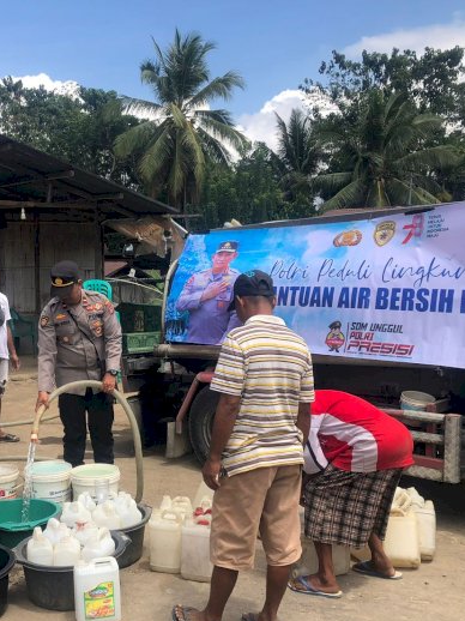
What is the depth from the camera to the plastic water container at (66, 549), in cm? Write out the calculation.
Opposite edges: (67, 535), (67, 566)
Physical size across the view ≈ 17.2 cm
Size in pixels = 566 - 535 = 31 px
Focal length ≈ 680 px
Depth = focal length * physical size / size in pixels = 680 * 17.2 / 31 = 377.3 cm
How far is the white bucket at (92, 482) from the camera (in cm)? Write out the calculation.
Opposite edges: (70, 480), (120, 480)
Physical size across the view ≈ 33.5 cm
Size in pixels = 120 - 70 = 50 px
Depth = focal length * physical size / size in pixels = 680 * 33.5 / 50 = 455.6 cm
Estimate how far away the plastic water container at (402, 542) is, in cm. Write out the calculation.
Opposite edges: (397, 508), (403, 569)
Physical size across the view ≈ 38.6 cm
Size in pixels = sqrt((403 - 397)^2 + (569 - 508)^2) = 61 px
Depth = focal length * physical size / size in pixels = 680 * 38.6 / 61 = 430.3 cm
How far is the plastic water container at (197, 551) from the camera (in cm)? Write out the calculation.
Opposite edges: (198, 523), (195, 581)
Physical size across the view ≈ 35.0 cm
Size in pixels = sqrt((198 - 195)^2 + (581 - 523)^2) = 58 px
Depth = focal length * physical size / size in pixels = 680 * 35.0 / 58 = 410.3 cm
